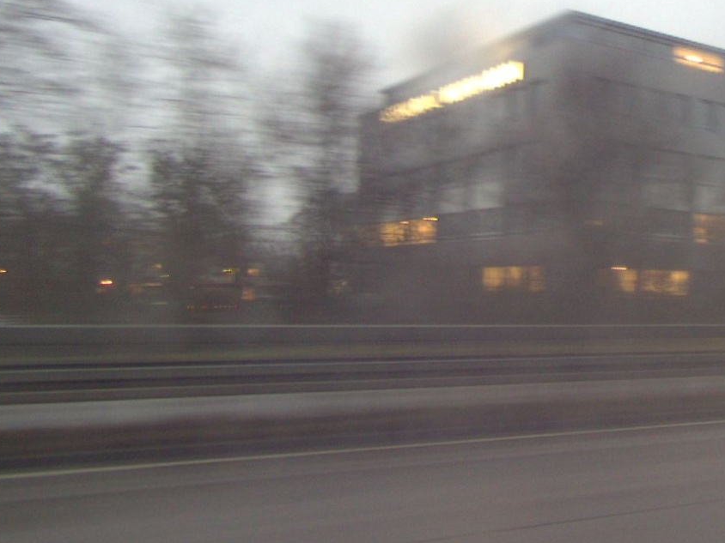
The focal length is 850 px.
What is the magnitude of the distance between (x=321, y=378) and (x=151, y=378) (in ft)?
5.92

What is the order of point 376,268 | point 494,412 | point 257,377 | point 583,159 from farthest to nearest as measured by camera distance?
point 583,159, point 376,268, point 494,412, point 257,377

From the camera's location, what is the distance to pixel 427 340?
10321 millimetres

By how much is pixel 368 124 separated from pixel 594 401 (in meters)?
23.9

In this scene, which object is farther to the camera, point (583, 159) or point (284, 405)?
point (583, 159)

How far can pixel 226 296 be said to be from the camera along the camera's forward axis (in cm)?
2735

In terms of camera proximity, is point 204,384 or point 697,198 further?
point 697,198

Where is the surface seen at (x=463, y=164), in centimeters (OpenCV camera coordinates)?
(400, -404, 3298)

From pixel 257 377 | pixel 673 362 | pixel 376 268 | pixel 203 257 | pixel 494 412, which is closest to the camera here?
pixel 257 377

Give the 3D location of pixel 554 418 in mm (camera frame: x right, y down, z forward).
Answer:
(2373, 1746, 10204)

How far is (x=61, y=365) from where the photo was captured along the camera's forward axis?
28.8 ft

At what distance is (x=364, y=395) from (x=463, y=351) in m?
1.68

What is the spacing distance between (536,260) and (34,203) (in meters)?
17.8

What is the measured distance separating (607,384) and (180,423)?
6.38m

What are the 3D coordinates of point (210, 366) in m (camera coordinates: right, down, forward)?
(-1.56, 0.97, 9.22)

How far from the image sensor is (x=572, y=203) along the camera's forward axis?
34.2 m

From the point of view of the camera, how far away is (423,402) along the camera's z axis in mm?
9933

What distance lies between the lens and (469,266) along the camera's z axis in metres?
30.6

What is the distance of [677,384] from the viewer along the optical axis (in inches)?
504

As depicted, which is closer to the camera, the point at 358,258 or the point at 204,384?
the point at 204,384

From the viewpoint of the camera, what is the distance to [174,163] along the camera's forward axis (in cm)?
3591

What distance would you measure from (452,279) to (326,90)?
25.8ft

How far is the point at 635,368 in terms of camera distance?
37.4 ft
